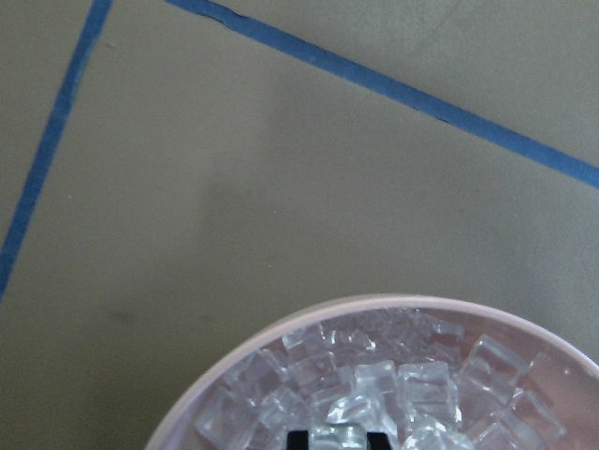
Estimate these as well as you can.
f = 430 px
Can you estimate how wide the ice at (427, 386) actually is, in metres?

0.026m

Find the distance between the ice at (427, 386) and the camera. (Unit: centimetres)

19.2cm

